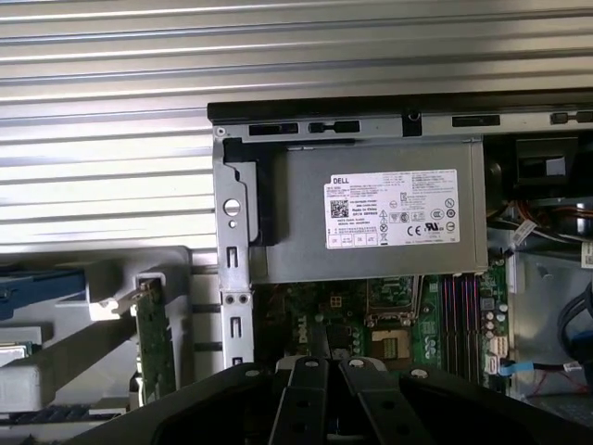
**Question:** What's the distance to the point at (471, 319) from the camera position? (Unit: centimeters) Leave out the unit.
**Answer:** 35.1

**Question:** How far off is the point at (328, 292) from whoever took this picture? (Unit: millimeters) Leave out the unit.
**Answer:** 355

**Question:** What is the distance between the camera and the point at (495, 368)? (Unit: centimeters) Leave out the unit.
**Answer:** 35.1

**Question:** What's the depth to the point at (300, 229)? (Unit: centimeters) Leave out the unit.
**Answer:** 21.1

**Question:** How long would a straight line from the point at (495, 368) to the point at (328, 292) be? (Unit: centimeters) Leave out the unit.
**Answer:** 17.8

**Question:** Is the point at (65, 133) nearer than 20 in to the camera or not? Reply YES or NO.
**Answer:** YES.

